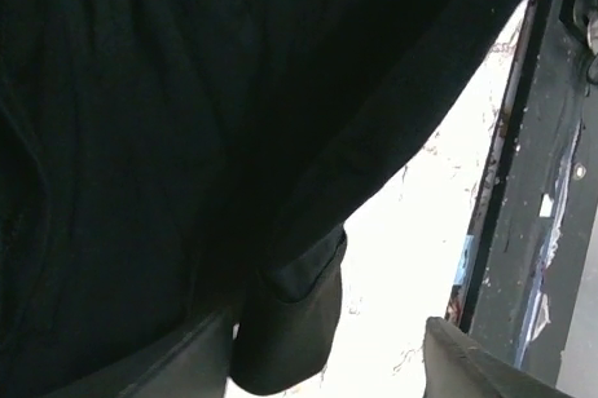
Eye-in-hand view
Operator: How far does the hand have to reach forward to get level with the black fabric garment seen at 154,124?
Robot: 5.7 centimeters.
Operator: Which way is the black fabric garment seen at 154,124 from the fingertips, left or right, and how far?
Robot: 5.3 centimeters left.
